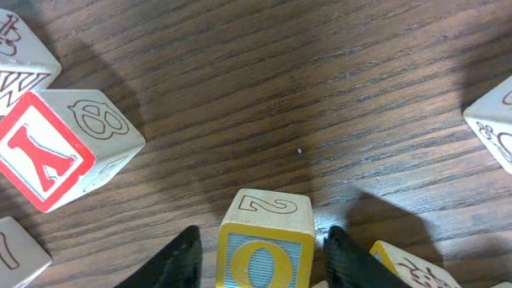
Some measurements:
- up-down alignment to the red-lettered cube at 40,150, tool frame: Up 3.4 centimeters
- the red-lettered cube at 40,150 left/right from fingers: Left 6.8 centimeters
- camera-to-red-lettered cube at 40,150 distance: 8.5 centimeters
